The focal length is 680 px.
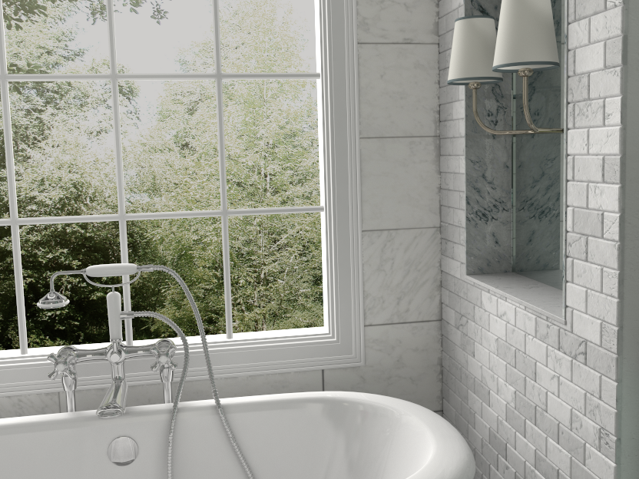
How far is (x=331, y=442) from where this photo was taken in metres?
2.42

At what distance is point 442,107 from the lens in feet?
8.74

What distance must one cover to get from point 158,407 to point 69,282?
554cm

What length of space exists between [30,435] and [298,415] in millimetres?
898

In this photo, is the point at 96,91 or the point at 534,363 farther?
the point at 96,91

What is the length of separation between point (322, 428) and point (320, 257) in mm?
5504

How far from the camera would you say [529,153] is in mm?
2349

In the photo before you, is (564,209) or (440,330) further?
(440,330)

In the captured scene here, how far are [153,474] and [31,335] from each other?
18.8 ft

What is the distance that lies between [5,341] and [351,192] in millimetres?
6071

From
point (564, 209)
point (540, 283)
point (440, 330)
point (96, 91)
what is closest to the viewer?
point (564, 209)

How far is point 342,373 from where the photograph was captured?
109 inches

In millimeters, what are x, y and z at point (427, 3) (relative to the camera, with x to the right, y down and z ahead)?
(422, -924, 2633)

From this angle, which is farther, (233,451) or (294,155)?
(294,155)

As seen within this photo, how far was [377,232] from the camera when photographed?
2713 millimetres

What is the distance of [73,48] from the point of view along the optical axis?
7195 millimetres

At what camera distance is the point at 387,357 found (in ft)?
9.13

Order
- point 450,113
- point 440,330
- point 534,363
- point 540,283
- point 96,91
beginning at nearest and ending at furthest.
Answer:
1. point 534,363
2. point 540,283
3. point 450,113
4. point 440,330
5. point 96,91

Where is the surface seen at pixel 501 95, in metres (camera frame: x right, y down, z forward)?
(0.66, -0.52, 2.44)

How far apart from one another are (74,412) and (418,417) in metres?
1.18

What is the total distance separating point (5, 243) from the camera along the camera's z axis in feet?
24.0

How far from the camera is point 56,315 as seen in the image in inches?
295

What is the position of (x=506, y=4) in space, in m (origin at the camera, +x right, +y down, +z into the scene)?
(0.51, -0.64, 1.84)
